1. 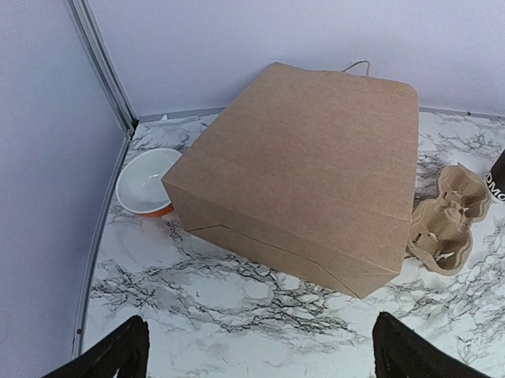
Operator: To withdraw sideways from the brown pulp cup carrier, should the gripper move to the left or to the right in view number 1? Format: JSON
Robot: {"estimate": "left"}
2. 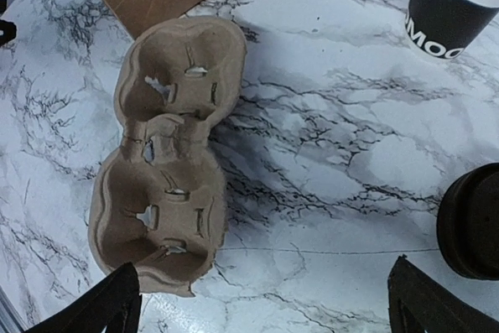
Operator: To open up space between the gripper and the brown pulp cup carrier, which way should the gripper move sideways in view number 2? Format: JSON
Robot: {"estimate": "right"}
